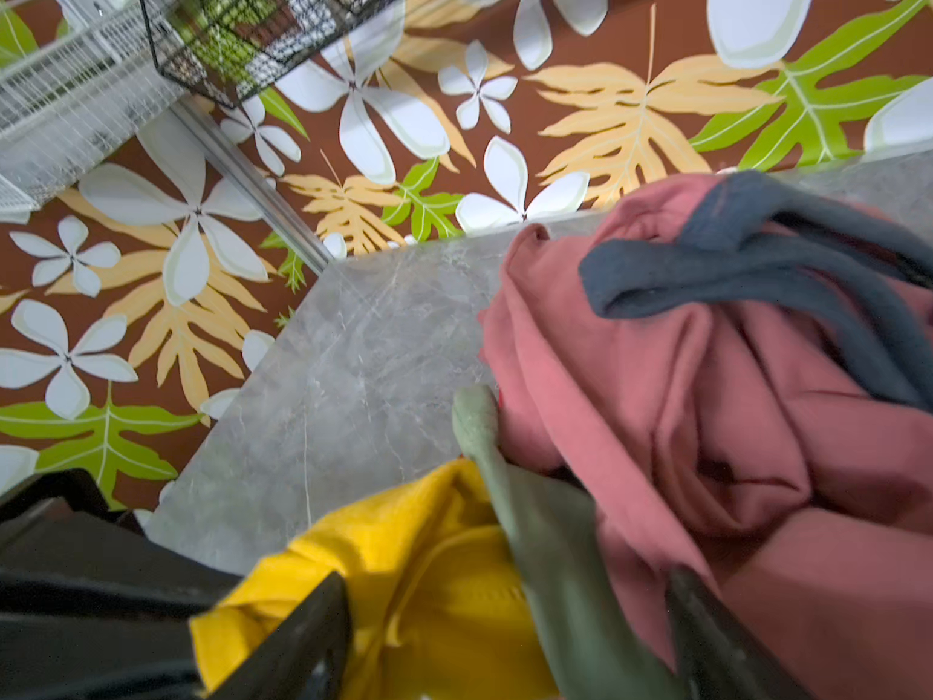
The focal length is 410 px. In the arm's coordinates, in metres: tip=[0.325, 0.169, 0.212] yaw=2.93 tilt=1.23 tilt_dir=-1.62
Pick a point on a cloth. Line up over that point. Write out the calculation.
Cloth: at (418, 550)
Where the gripper would land: (510, 597)
Error right in the image ≈ -0.017 m
Error up in the image ≈ 0.007 m
Image right, in the arm's axes = (cos(yaw), sin(yaw)) = (cos(2.93), sin(2.93)) = (-0.978, 0.210)
Image up, in the arm's axes = (-sin(yaw), cos(yaw)) = (-0.210, -0.978)
Move = error right × image right + error up × image up = -0.017 × (-0.978, 0.210) + 0.007 × (-0.210, -0.978) = (0.015, -0.010) m
Goal = tip + move = (0.325, 0.169) + (0.015, -0.010) = (0.340, 0.159) m
Distance to move = √(0.015² + (-0.010)²) = 0.018 m
Lined up before the move (within 0.02 m)? 0.018 < 0.02, so yes
